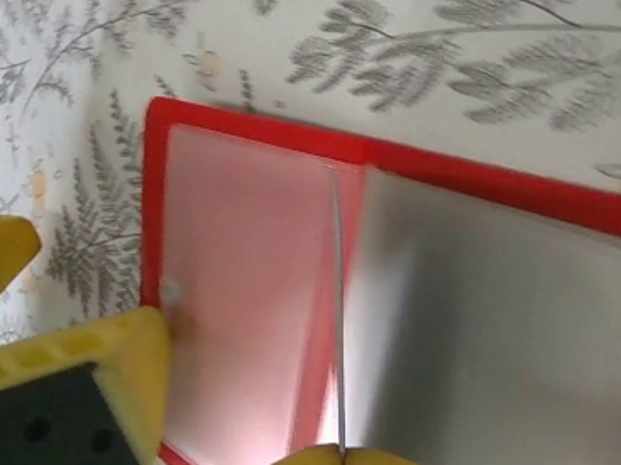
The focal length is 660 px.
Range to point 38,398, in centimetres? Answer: about 14.4 cm
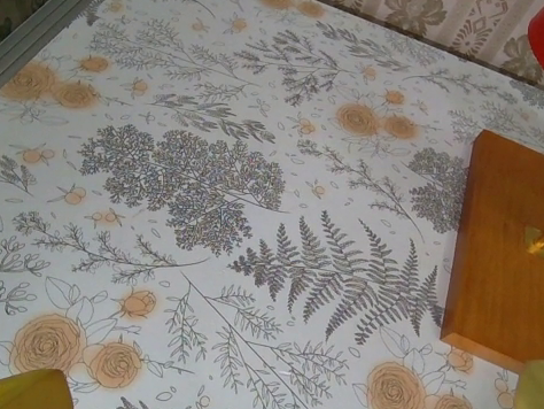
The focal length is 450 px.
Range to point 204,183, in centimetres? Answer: about 34.5 cm
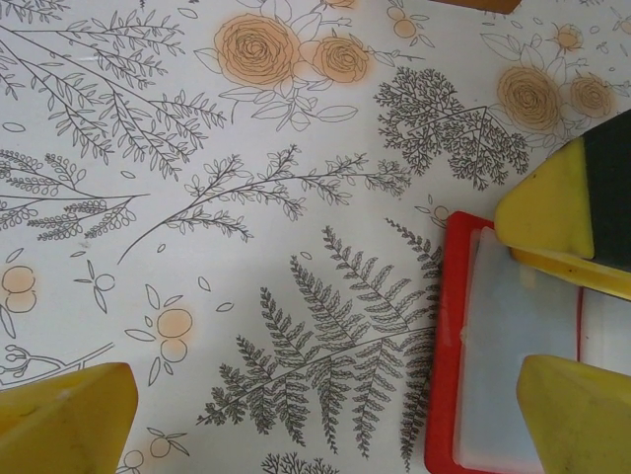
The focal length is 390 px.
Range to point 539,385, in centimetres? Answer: about 8.5 cm
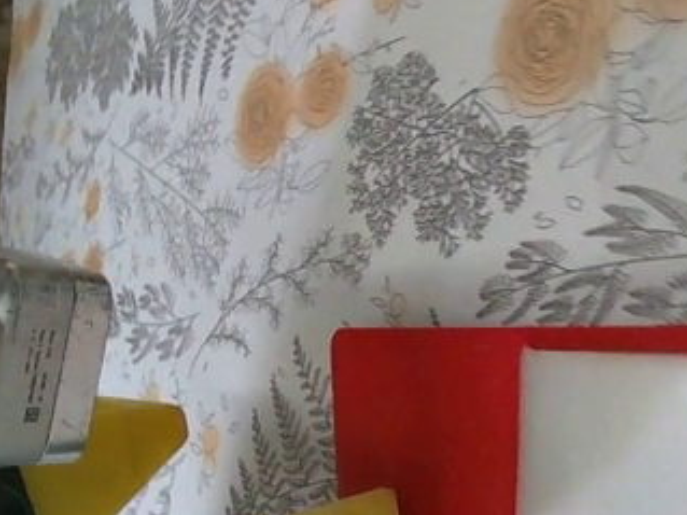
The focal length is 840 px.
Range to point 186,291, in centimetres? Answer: about 37.7 cm
